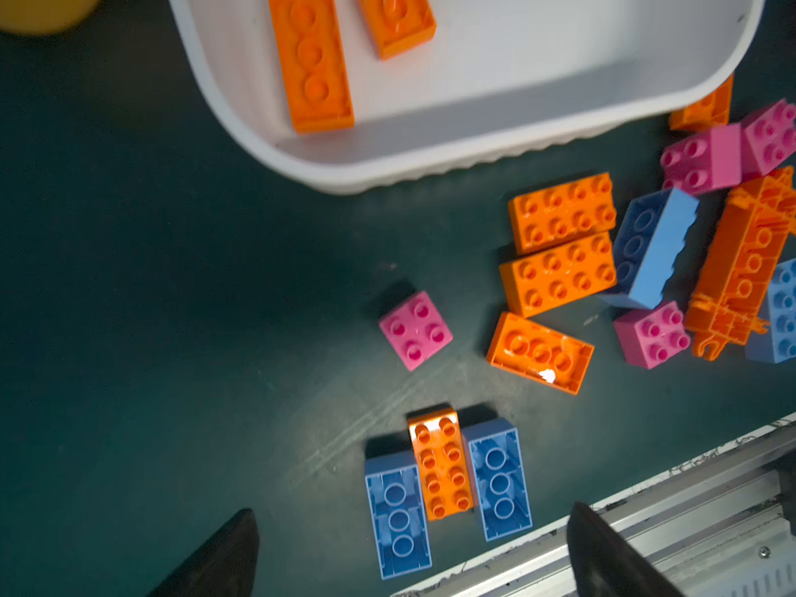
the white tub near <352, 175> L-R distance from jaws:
Left 0.021 m.
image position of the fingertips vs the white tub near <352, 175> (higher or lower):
Lower.
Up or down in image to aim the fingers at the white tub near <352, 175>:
Up.
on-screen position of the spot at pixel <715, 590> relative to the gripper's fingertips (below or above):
Below.
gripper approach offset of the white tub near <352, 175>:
0.074 m.
